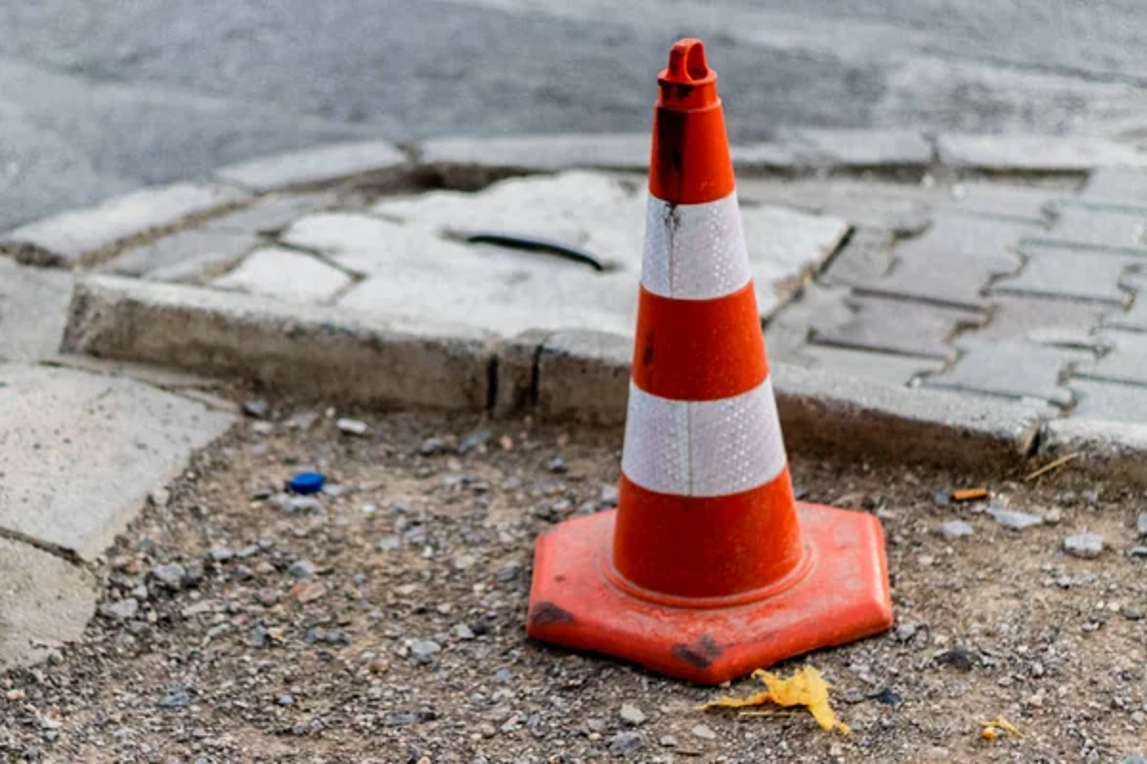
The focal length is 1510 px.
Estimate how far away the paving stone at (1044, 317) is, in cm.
381.2
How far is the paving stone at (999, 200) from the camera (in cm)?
463.7
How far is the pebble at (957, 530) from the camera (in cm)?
293.9
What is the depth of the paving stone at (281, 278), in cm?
403.1
